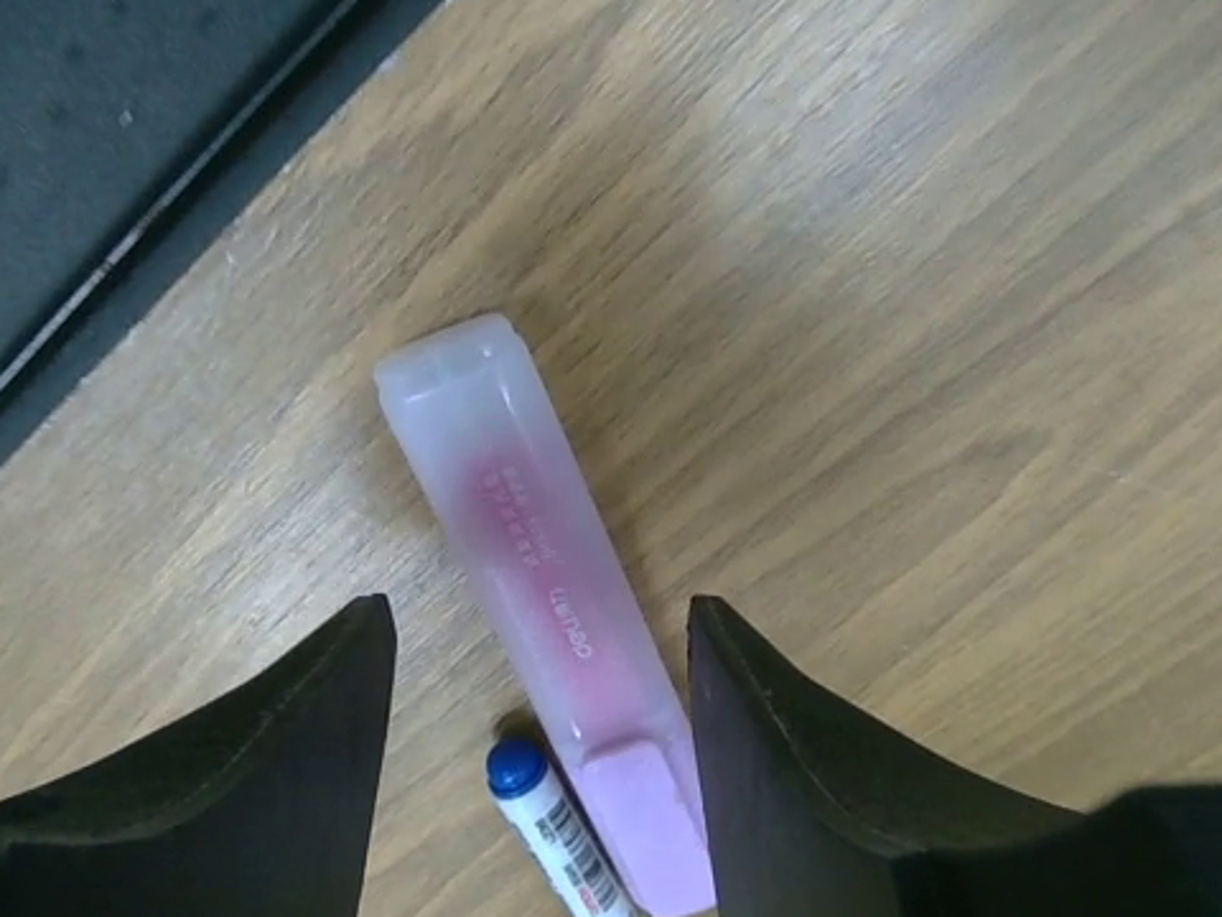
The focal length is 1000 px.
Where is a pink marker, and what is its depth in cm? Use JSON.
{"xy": [533, 584], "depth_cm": 15.5}
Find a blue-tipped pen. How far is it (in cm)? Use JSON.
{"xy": [609, 915], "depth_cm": 19.3}
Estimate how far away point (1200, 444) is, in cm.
16.4
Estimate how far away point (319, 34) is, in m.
0.137
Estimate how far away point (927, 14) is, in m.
0.137
